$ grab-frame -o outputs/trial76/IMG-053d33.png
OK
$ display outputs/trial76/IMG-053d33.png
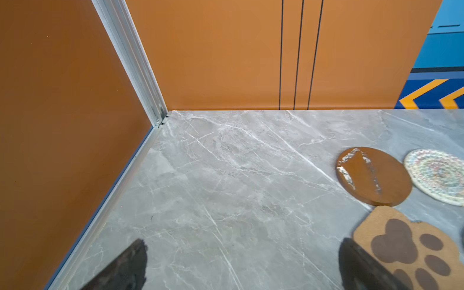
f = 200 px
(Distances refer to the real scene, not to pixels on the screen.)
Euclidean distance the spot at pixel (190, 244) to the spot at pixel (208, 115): 30 centimetres
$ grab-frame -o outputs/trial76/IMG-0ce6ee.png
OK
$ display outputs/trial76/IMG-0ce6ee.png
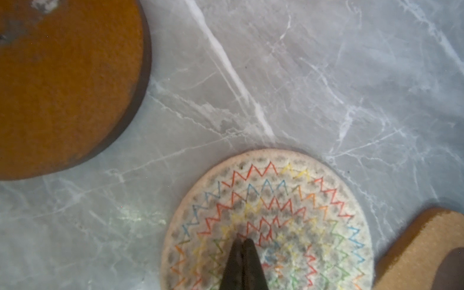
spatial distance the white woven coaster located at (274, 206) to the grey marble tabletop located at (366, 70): 9 centimetres
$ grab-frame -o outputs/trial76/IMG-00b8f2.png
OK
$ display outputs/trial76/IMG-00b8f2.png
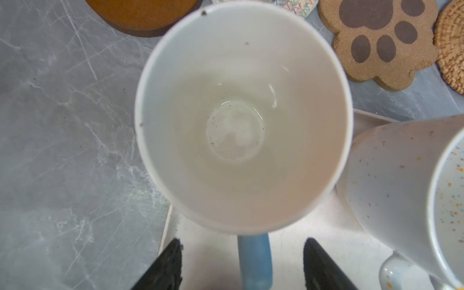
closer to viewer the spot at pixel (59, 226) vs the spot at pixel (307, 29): the spot at pixel (307, 29)
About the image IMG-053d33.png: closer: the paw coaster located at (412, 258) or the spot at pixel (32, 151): the paw coaster located at (412, 258)
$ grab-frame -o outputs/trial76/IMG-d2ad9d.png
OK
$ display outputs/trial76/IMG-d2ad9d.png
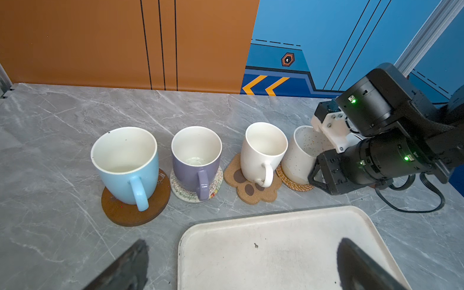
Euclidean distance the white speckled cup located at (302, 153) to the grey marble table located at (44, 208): 44 centimetres
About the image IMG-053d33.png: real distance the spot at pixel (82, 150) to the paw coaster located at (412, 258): 53 centimetres
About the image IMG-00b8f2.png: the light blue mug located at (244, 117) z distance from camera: 16 centimetres
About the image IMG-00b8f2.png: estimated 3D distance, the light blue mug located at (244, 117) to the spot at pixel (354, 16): 14 centimetres
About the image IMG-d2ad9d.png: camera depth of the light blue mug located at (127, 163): 35 centimetres
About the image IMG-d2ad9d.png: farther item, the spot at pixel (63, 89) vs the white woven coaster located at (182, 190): the spot at pixel (63, 89)
